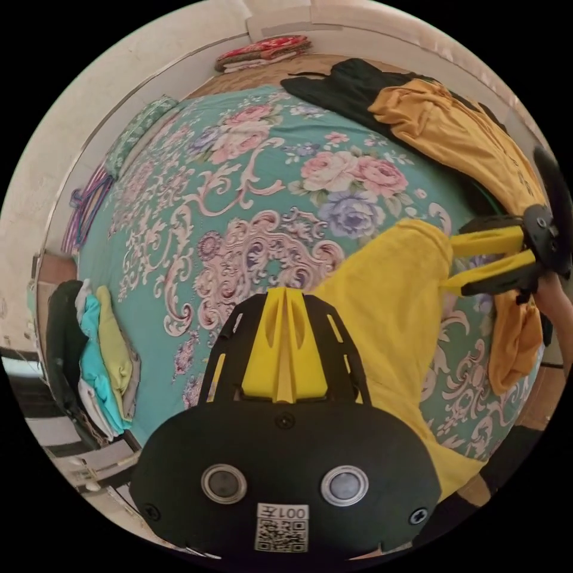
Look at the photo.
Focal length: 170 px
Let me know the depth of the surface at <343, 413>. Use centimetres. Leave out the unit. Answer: 4.8
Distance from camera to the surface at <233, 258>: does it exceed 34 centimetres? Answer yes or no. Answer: no
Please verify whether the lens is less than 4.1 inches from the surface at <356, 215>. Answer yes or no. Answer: no
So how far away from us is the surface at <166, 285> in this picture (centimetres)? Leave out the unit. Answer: 28.0
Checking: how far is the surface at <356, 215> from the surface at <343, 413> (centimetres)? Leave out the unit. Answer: 23.7
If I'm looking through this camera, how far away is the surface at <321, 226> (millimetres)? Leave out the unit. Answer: 223
